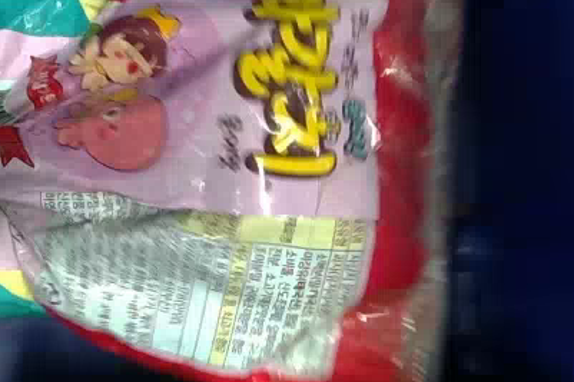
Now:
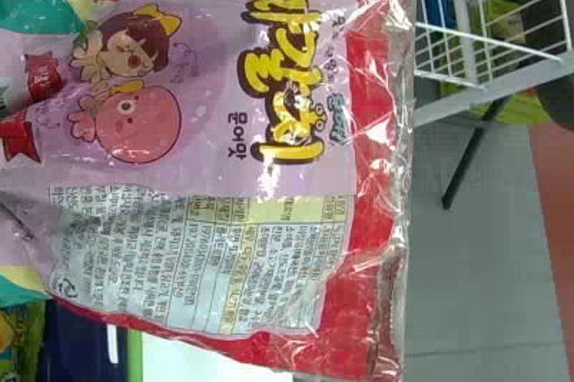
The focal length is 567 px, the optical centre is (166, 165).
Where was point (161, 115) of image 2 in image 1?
moved
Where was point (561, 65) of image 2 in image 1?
out of view
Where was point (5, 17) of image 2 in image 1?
moved
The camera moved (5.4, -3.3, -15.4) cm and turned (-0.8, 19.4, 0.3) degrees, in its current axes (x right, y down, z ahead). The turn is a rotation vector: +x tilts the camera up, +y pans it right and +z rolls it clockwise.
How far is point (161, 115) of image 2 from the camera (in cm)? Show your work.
In image 1: it moved, so can't triangulate
Depth by eye ≈ 16.2 cm
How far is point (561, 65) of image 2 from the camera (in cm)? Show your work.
In image 1: out of view, so can't triangulate
Depth by eye ≈ 48.7 cm
